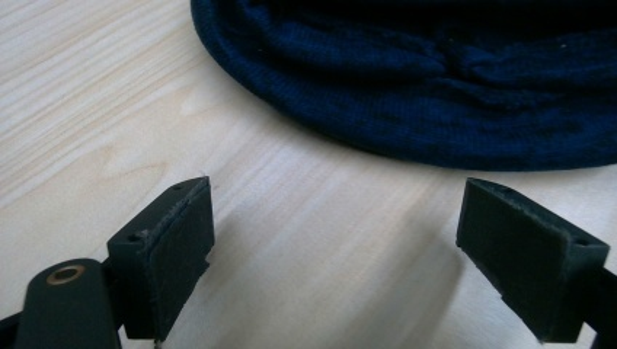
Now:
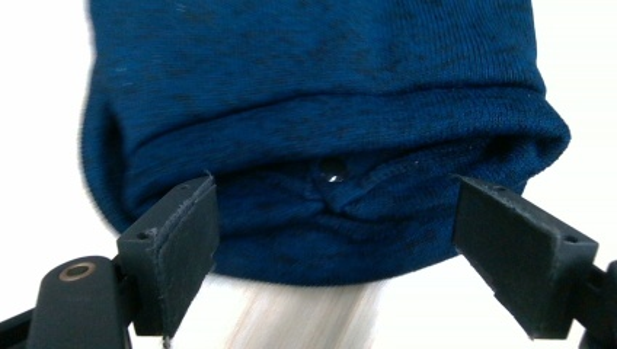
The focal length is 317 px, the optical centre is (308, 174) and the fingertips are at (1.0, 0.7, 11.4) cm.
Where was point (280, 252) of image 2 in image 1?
[382, 110]
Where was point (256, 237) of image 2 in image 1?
[358, 92]
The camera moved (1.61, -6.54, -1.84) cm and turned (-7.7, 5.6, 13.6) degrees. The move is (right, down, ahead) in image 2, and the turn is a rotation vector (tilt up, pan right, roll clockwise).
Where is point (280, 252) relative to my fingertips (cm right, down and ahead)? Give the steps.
In image 1: (382, 110)
Lens distortion: small
With the camera's turn undone = (382, 110) rotated by (7.7, -5.6, -13.6) degrees = (330, 53)
Disparity in y = 53 - 252 = -199 px
Pixels from centre = 53 - 174 = -121 px
Depth = (focal length * move down - pixels from centre * move ahead) / disparity = (317 * (-6.54) - (-121) * (-1.84)) / (-199) = (-2073.18 - 222.64) / (-199) = -2295.82 / (-199) = 11.5 cm
Right of the camera = (x - centre x) * depth / focal length = (280 - 308) * 11.5 / 317 = -1.0 cm
Down from the camera = (y - centre y) * depth / focal length = (252 - 174) * 11.5 / 317 = 2.8 cm
From the fingertips = (right, down, depth) - fingertips = (-1.0, 2.8, 11.5) - (1.0, 0.7, 11.4) = (-2.0, 2.1, 0.1) cm
Between the fingers? no
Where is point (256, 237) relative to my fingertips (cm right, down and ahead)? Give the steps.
In image 1: (358, 92)
Lens distortion: small
With the camera's turn undone = (358, 92) rotated by (7.7, -5.6, -13.6) degrees = (302, 39)
Disparity in y = 39 - 237 = -198 px
Pixels from centre = 39 - 174 = -135 px
Depth = (focal length * move down - pixels from centre * move ahead) / disparity = (317 * (-6.54) - (-135) * (-1.84)) / (-198) = (-2073.18 - 248.4) / (-198) = -2321.58 / (-198) = 11.7 cm
Right of the camera = (x - centre x) * depth / focal length = (256 - 308) * 11.7 / 317 = -1.9 cm
Down from the camera = (y - centre y) * depth / focal length = (237 - 174) * 11.7 / 317 = 2.3 cm
From the fingertips = (right, down, depth) - fingertips = (-1.9, 2.3, 11.7) - (1.0, 0.7, 11.4) = (-2.9, 1.6, 0.3) cm
Between the fingers? maybe
